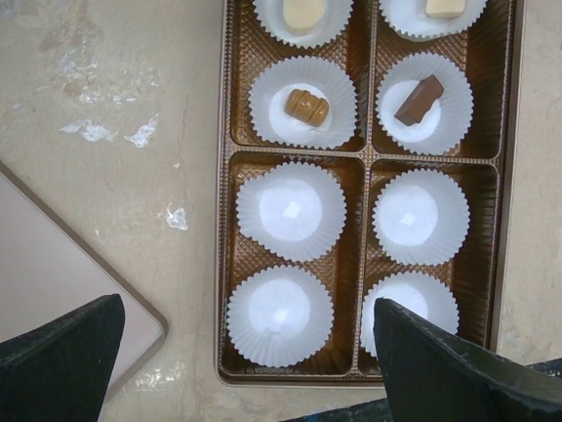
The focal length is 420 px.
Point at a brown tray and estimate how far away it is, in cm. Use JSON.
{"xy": [367, 160], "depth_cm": 28.5}
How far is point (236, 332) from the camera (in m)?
0.309
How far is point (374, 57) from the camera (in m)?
0.281
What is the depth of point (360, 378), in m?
0.299
